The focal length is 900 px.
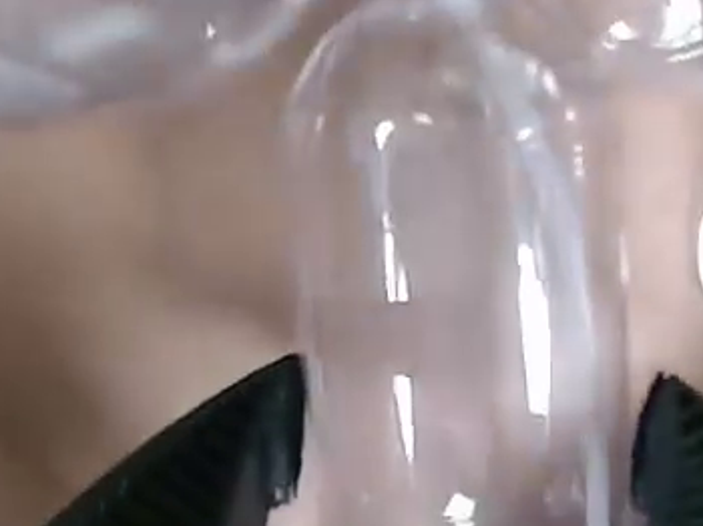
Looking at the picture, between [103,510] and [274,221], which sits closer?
[103,510]

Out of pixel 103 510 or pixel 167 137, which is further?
pixel 167 137

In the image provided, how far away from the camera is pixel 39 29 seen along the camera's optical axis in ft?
0.47

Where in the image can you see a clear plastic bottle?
[454,217]

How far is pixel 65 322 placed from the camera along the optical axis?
154 mm

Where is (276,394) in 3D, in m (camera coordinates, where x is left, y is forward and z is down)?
(0.011, 0.128, 0.019)

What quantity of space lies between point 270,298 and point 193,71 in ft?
0.13

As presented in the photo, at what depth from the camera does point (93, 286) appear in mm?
153

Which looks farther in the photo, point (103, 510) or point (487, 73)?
point (487, 73)

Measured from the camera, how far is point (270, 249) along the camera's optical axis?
15.3 cm

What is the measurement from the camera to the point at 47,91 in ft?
0.48

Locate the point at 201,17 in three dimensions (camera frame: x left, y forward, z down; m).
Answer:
(0.024, 0.147, -0.039)

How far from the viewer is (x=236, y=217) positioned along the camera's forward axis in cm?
15.2

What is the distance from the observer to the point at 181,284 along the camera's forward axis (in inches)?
6.05

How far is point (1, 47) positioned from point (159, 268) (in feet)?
0.14

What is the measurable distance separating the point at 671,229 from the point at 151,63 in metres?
0.09

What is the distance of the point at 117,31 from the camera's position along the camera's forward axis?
0.14 metres

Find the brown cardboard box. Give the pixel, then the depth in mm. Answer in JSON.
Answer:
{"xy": [17, 276], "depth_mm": 151}

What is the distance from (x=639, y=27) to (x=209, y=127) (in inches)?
2.84
